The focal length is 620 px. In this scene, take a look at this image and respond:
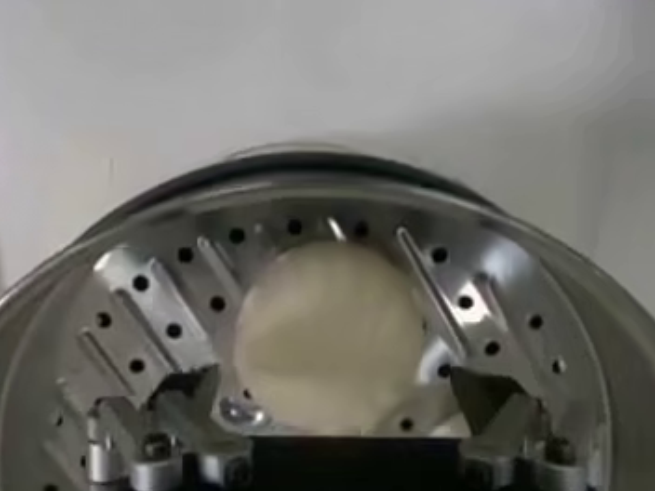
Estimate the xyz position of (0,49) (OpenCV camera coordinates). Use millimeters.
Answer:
(-198, -119, 365)

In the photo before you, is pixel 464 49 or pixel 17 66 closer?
pixel 17 66

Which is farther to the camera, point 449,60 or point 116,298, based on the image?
point 449,60

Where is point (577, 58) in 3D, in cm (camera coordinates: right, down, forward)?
(16.6, -12.4, 41.2)

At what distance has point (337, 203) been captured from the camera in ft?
0.83

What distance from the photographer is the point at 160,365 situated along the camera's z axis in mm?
265

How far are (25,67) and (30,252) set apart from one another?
0.380 feet

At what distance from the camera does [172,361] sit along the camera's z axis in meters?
0.27

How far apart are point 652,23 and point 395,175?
1.062 feet

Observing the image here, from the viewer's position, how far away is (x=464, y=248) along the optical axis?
263mm

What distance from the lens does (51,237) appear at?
39.4 cm

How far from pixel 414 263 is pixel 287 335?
0.07m

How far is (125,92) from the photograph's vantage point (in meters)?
0.38

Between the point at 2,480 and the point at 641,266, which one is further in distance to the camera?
the point at 641,266

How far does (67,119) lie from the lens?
14.93 inches

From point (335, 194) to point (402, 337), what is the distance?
76 millimetres

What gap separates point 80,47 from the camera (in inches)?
14.59
